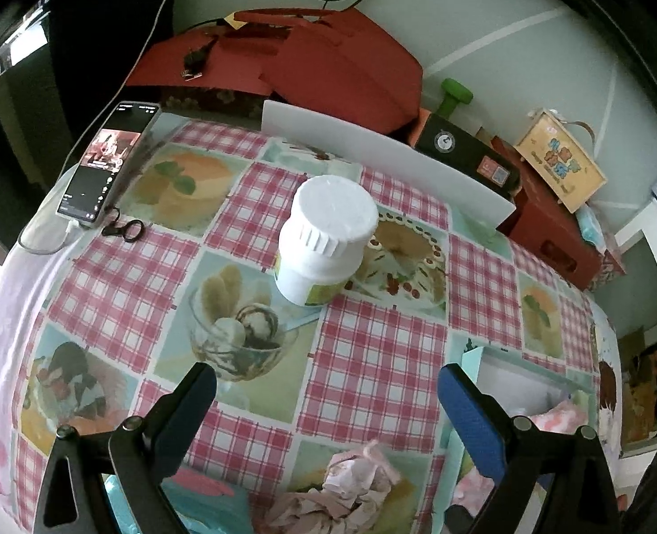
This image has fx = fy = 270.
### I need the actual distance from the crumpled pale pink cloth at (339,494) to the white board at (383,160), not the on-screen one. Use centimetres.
37.6 cm.

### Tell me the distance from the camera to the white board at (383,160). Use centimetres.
35.3 cm.

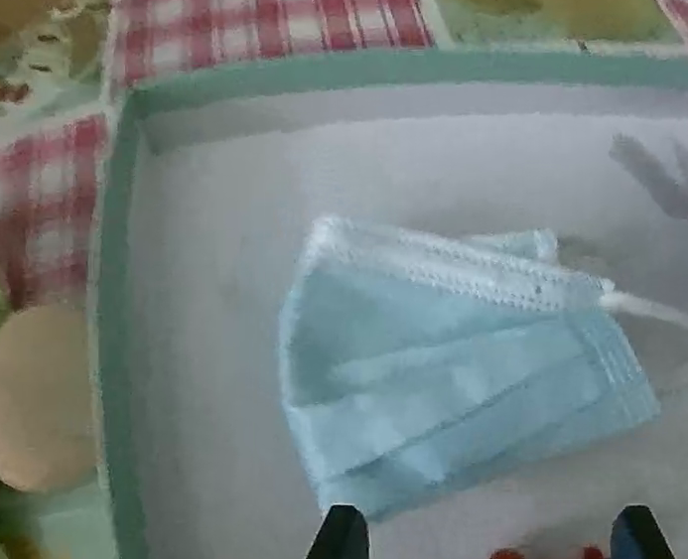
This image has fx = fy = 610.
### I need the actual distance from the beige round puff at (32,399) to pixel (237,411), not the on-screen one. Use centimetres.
5.8 cm.

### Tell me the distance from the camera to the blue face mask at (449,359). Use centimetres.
14.3 cm.

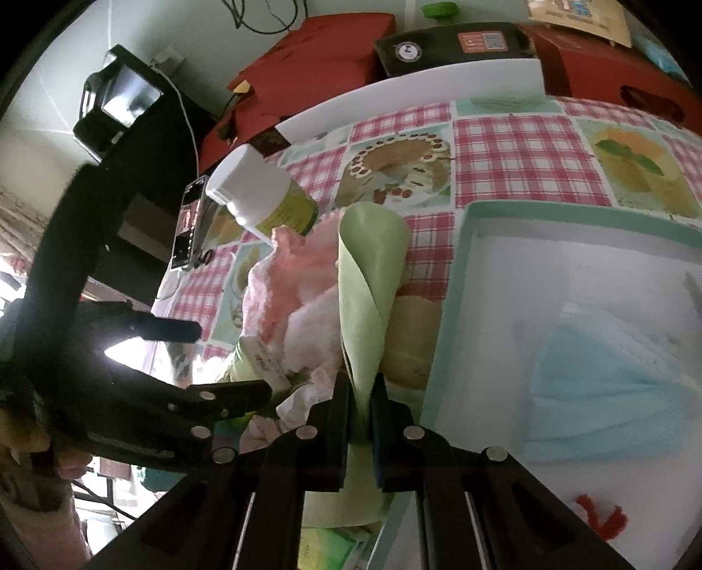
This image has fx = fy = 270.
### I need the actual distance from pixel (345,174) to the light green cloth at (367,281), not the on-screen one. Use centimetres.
17.8 cm.

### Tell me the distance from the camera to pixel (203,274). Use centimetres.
32.4 cm.

